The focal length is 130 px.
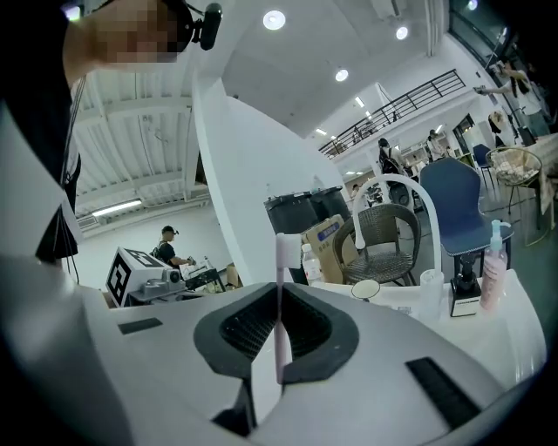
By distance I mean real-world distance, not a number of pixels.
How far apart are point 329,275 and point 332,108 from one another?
5559mm

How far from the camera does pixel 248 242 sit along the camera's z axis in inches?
26.85

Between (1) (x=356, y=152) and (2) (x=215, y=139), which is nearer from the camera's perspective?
(2) (x=215, y=139)

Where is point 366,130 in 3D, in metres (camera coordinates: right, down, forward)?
(3.412, -3.588, 4.093)

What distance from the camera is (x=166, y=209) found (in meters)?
3.117

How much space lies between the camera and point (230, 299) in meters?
0.076

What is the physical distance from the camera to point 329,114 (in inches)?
159.23

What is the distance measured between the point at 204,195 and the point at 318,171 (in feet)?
10.707

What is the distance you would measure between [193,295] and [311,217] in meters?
1.237

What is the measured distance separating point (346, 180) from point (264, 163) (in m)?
4.672

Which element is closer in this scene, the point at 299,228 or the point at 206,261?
the point at 299,228

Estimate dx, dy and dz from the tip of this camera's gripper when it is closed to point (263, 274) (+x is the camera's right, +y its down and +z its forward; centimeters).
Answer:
(-8.6, 24.5, 57.8)

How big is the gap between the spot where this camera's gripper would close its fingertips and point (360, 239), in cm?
33.9

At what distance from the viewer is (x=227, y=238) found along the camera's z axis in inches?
29.16

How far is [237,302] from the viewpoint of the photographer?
7.4 centimetres

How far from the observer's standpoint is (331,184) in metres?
3.409

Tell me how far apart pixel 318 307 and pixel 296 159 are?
2.925 m

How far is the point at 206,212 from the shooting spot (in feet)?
12.487

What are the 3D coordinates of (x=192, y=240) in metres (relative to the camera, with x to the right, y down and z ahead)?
(-2.551, 0.596, 3.365)

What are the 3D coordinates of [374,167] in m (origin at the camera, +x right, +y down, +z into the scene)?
(3.586, -2.017, 4.238)

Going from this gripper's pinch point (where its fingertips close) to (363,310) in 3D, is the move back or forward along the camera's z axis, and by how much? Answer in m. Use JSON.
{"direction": "back", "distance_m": 0.044}

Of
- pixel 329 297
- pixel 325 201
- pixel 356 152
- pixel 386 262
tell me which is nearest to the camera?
pixel 329 297

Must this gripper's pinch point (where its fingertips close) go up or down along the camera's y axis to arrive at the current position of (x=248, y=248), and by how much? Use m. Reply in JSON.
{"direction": "down", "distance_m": 0.096}

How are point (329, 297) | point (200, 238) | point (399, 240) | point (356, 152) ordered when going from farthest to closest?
point (356, 152) > point (200, 238) > point (399, 240) > point (329, 297)

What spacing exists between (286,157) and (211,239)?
3.090 meters

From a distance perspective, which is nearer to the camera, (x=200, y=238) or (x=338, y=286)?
(x=338, y=286)

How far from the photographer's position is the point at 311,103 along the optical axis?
3.472 meters
